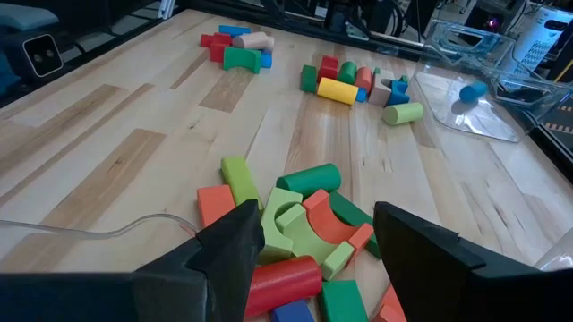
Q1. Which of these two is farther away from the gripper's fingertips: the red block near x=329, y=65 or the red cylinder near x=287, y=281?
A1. red block

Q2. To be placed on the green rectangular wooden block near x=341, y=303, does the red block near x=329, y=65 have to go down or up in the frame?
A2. down

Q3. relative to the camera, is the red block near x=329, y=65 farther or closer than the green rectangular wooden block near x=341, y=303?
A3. farther

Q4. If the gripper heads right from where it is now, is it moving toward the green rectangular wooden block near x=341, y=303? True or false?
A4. true

